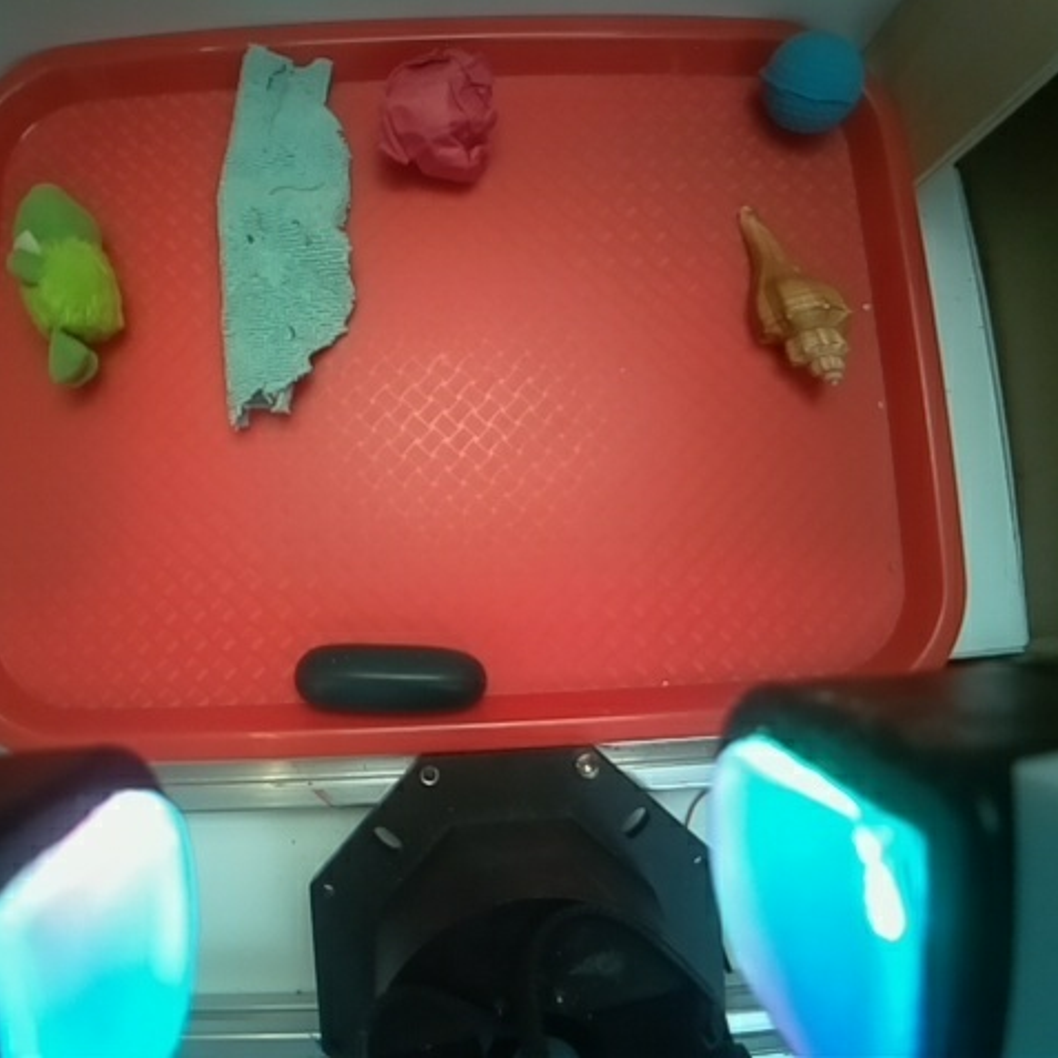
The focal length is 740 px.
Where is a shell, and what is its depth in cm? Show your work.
Position in the image: (799, 300)
Edge pixels: (757, 329), (808, 276)
Size in pixels = √((808 − 757)² + (329 − 276)²) = 74 px
True size ≈ 2.7 cm
Depth = focal length × true size / size in pixels = 740 × 2.7 / 74 = 27.0 cm
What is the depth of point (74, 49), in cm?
30.1
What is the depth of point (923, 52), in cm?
27.6
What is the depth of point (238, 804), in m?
0.290
